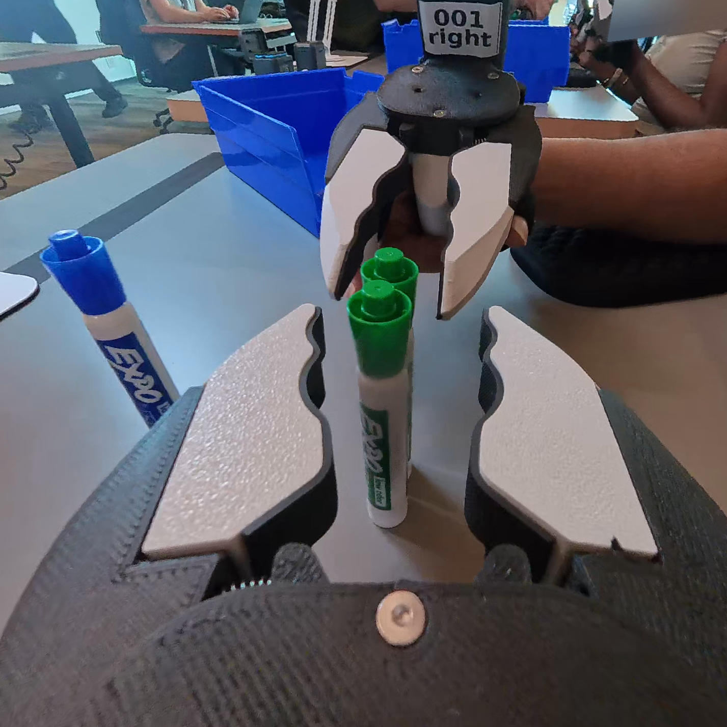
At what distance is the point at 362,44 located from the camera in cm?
124.0

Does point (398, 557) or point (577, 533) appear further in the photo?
point (398, 557)

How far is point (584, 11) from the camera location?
0.834 m

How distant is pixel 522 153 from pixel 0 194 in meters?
3.425

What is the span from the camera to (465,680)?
4.6 centimetres

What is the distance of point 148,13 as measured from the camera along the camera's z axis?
9.305 ft

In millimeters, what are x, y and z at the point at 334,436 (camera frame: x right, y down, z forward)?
(-14, 38, 229)

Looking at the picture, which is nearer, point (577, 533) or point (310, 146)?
point (577, 533)

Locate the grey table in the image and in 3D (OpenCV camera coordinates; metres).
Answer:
(232, 245), at (-0.121, -0.114, 0.399)

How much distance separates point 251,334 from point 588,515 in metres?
0.263

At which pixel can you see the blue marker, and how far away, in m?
[115,335], 0.167 m

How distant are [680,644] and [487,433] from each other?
0.040 metres

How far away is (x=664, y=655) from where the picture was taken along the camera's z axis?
46 millimetres

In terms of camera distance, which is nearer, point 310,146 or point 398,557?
point 398,557

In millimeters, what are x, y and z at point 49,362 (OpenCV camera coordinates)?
(-200, -3, 289)

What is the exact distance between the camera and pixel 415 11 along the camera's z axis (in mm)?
1058

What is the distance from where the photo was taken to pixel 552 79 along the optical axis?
23.71 inches

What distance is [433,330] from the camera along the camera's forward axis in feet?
0.951

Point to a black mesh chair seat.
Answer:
[629, 272]

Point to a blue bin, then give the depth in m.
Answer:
(274, 145), 0.370 m

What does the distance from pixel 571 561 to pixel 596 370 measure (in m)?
0.225
